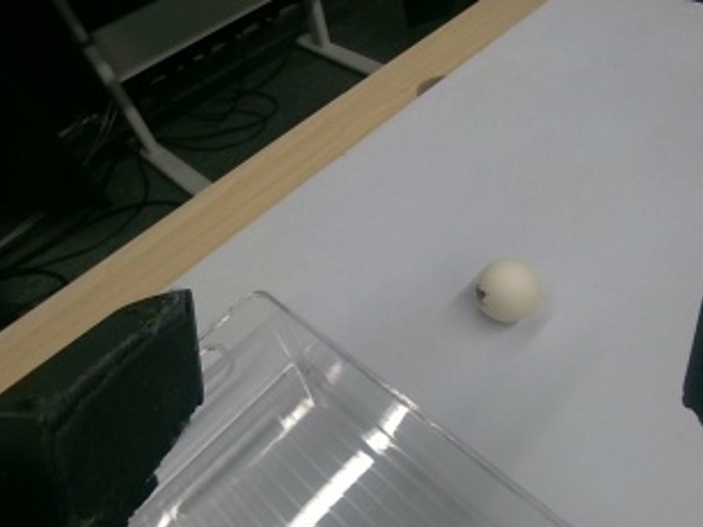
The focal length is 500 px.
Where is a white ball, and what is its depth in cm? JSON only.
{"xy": [507, 285], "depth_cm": 30.5}
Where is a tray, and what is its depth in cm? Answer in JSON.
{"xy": [312, 463], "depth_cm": 29.1}
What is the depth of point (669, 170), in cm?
39.4
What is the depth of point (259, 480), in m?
0.29
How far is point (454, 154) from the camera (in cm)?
43.8
